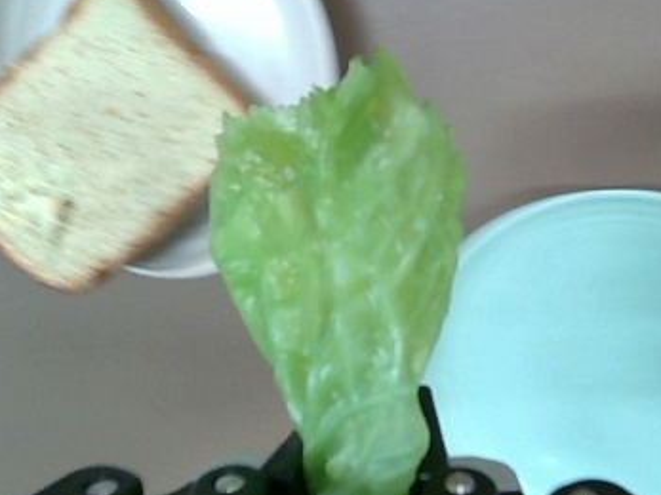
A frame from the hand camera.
**what depth is the mint green plate at
(Unit: inches) Roughly is fine. Number only.**
13

**From this photo, how wide is the bread slice in inches? Roughly is fine. Number only.**
6

**What's the depth of the bread slice in this frame in inches? Roughly is fine. Number only.**
14

